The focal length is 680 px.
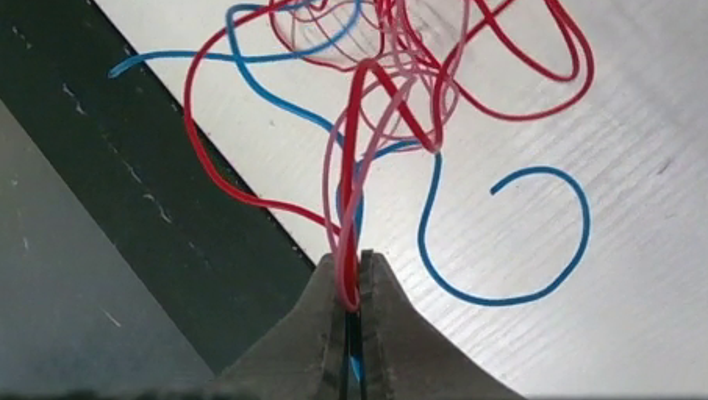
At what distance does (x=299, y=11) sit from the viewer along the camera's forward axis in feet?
1.01

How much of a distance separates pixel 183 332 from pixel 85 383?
0.16m

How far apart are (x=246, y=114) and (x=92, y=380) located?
12.30 inches

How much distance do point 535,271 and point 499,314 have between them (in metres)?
0.03

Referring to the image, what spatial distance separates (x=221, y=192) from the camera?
380 mm

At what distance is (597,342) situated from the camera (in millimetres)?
281

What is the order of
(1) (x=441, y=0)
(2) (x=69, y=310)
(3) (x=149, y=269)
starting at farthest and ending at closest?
(2) (x=69, y=310) > (3) (x=149, y=269) > (1) (x=441, y=0)

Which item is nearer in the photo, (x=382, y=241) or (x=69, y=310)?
(x=382, y=241)

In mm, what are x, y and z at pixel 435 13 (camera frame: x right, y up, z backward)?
(32, 76, -271)

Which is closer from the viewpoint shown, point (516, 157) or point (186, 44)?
point (516, 157)

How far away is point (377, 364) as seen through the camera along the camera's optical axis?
0.09 metres

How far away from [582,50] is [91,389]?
1.563ft

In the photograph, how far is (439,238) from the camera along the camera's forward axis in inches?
12.12

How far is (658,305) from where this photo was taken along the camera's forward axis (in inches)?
10.28

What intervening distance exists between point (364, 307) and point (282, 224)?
0.839 ft

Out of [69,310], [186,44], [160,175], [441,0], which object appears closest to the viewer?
[441,0]

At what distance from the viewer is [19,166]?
496mm

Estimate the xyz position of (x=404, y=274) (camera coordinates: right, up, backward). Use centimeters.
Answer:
(2.3, -3.5, -32.6)

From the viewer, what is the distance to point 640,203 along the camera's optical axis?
9.93 inches

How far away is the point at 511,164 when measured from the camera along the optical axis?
10.84 inches

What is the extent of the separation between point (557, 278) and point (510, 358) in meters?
0.05

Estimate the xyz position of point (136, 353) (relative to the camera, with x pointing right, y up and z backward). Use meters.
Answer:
(-0.159, -0.111, -0.490)

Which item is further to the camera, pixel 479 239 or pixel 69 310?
pixel 69 310
